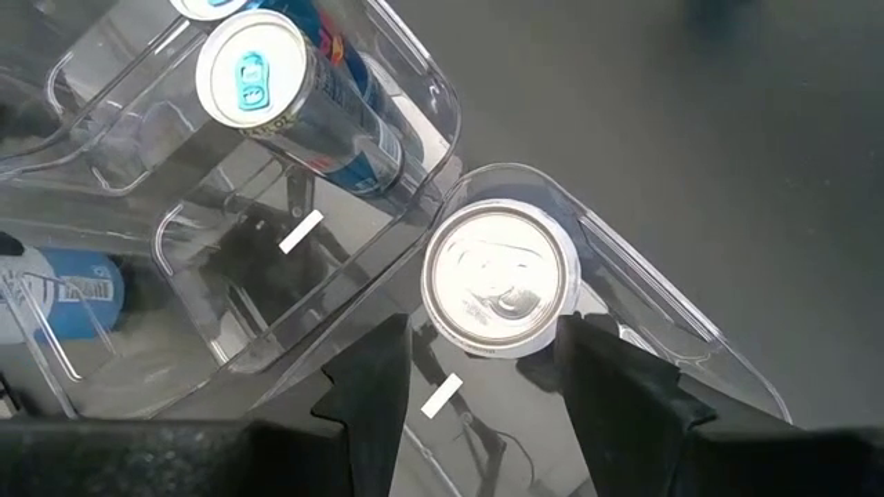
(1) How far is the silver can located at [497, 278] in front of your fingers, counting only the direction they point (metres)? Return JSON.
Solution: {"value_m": 0.058}
